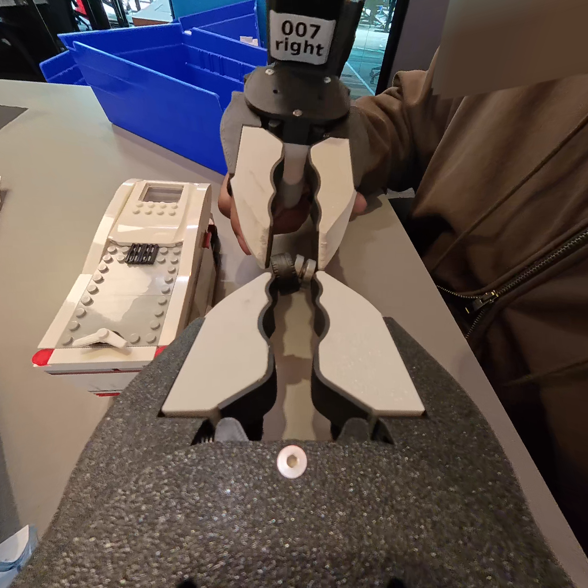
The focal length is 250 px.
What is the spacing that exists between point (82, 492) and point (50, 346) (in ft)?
0.362

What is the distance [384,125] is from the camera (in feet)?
1.005

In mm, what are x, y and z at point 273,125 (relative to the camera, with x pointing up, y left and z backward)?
(110, 14, -161)

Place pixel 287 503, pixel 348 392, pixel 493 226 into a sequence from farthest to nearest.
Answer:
pixel 493 226, pixel 348 392, pixel 287 503

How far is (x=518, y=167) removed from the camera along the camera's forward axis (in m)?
0.213

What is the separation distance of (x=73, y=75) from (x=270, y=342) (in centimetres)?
87.9

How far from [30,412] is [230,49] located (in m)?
0.560

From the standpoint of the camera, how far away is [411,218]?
12.66 inches

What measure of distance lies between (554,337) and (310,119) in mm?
242

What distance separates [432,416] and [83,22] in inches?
213.72

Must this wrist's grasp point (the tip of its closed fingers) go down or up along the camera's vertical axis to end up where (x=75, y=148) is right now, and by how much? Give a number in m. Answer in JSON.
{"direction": "up", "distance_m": 0.203}

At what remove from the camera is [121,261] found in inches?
6.19

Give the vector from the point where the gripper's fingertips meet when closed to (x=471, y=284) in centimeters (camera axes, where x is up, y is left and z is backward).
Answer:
(0.1, -18.8, -11.7)

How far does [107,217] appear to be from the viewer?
0.562 feet

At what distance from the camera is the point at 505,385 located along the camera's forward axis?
0.704 feet

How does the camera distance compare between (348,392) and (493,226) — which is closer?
(348,392)

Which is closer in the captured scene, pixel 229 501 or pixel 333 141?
pixel 229 501

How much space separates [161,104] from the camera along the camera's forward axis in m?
0.317

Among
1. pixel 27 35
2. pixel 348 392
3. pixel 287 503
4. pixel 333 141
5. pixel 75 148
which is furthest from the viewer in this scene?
pixel 27 35

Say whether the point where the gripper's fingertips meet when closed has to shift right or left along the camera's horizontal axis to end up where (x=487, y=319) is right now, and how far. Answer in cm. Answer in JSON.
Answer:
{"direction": "right", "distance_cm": 19.0}

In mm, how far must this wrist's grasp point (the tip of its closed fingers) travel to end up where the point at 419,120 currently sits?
309

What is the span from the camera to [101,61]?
1.049ft

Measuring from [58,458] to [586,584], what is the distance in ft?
1.075

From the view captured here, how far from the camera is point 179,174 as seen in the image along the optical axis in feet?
1.142

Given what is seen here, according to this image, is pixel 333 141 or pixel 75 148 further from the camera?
pixel 75 148

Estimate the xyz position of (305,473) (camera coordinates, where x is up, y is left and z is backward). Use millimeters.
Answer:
(-35, -2, -48)

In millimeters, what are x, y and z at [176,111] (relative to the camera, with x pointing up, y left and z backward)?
(231, 149, -313)
